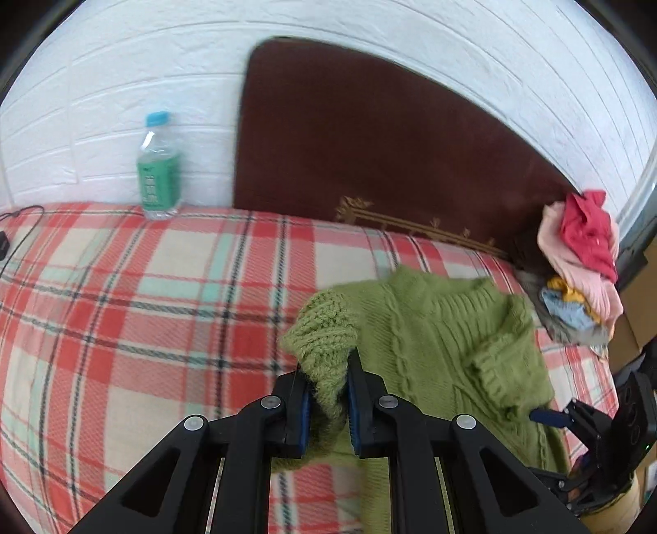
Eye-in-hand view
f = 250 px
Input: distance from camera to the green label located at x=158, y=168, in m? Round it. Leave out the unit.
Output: 0.24
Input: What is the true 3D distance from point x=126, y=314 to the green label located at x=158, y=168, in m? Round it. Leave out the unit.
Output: 0.18
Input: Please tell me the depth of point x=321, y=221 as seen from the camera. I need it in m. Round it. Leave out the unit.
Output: 0.36
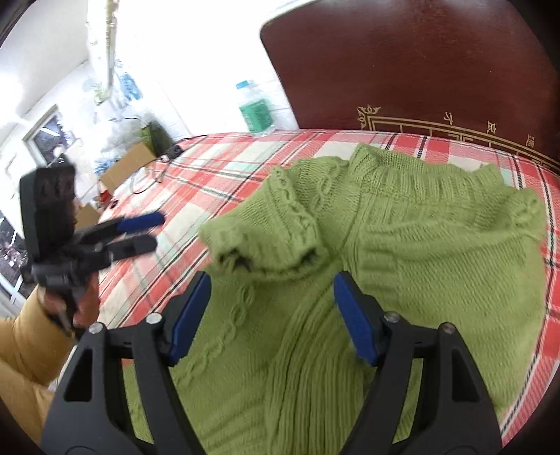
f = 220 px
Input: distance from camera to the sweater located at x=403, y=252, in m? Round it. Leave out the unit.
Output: 0.12
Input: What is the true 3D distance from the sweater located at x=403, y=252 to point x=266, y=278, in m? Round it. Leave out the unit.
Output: 0.11
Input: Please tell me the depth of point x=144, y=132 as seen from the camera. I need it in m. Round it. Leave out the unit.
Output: 1.04
